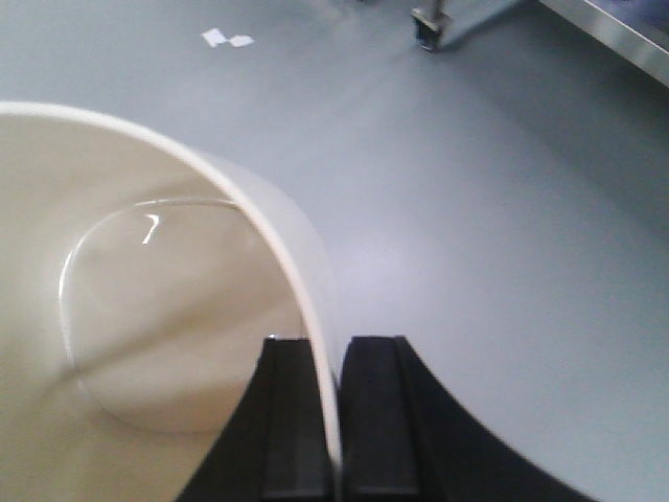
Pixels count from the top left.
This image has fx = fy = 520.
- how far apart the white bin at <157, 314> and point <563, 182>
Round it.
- 121 cm.
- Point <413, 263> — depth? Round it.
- 117 cm.
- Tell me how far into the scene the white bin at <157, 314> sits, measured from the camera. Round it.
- 19 cm.
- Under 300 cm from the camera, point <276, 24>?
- Yes.
